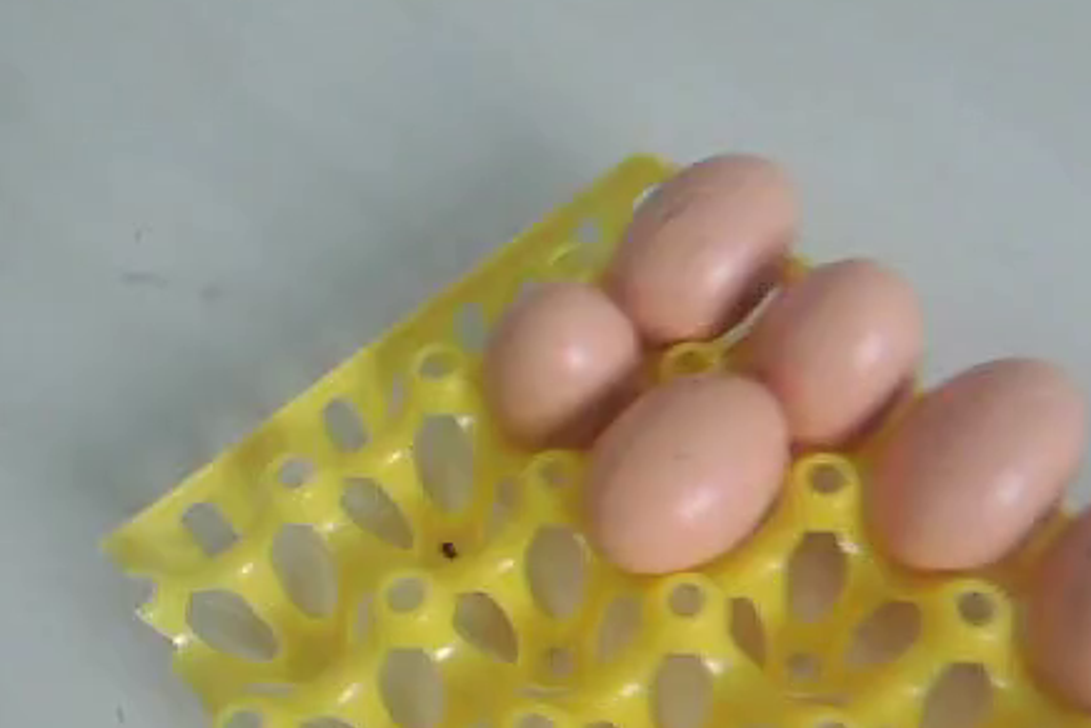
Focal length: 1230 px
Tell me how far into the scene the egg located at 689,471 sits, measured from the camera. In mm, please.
I'd say 278 millimetres.
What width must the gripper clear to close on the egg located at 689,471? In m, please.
About 0.051 metres across.
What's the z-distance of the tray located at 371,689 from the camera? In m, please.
0.290 metres.
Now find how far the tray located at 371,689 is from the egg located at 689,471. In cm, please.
~9.0 centimetres
